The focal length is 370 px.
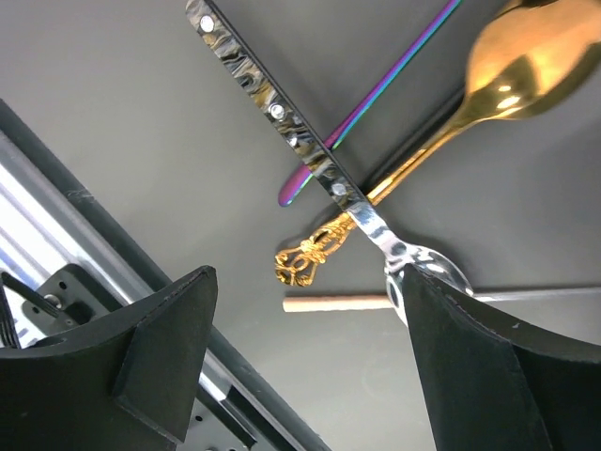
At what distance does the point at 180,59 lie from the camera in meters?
0.18

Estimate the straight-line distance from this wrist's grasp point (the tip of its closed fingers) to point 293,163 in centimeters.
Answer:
7.0

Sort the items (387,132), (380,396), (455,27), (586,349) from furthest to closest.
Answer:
(380,396) > (387,132) > (455,27) > (586,349)

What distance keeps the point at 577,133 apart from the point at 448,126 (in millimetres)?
60

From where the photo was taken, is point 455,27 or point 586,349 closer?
point 586,349

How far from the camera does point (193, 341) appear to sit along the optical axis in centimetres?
12.0

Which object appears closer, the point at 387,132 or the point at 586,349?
the point at 586,349

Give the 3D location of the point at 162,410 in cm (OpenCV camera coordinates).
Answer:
(-3.8, 4.9, 9.6)

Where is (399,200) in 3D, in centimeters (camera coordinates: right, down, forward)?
(4.9, -1.3, 19.1)

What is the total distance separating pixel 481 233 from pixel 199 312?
0.14m

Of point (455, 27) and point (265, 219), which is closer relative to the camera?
point (455, 27)

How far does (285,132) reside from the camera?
6.68 inches

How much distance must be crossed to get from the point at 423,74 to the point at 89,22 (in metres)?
0.17

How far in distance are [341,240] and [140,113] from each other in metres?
0.13

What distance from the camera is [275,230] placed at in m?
0.21

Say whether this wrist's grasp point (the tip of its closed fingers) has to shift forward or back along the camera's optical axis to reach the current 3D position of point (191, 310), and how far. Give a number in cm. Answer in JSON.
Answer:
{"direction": "back", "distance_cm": 3.1}

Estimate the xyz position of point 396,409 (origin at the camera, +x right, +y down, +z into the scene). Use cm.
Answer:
(6.3, 12.6, 25.1)

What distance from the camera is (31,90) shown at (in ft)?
0.69

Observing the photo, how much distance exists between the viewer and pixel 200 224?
223mm

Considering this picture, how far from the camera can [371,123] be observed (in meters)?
0.18

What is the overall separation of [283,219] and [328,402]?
0.469 feet

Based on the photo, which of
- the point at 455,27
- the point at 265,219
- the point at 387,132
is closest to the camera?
the point at 455,27

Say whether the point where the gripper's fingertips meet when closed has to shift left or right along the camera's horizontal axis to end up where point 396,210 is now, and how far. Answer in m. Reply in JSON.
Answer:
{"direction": "right", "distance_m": 0.047}

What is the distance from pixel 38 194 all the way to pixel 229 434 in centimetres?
22.6

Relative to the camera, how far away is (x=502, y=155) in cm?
17.2

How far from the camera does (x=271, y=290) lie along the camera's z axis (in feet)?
0.76

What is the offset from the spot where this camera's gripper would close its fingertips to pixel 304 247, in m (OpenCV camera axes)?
(-0.001, -0.007, 0.058)
